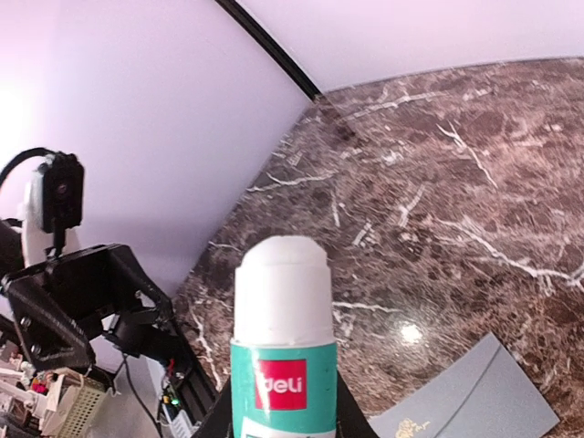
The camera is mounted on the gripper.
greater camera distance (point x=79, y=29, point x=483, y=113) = point x=79, y=29
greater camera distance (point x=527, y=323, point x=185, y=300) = point x=185, y=300
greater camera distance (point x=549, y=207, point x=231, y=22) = point x=231, y=22
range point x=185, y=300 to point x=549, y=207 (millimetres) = 685
